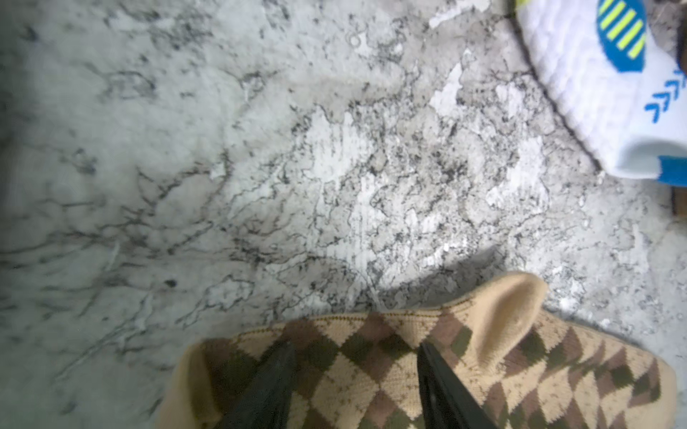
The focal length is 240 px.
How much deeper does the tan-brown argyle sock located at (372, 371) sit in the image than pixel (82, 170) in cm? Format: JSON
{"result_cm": 2.3}
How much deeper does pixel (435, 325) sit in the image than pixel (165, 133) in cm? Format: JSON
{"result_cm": 2.1}
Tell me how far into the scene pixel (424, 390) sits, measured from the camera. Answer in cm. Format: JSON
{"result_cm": 6.6}
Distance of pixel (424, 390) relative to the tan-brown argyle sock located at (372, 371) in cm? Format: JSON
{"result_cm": 3.6}
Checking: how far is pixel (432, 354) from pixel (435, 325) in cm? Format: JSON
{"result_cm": 2.2}
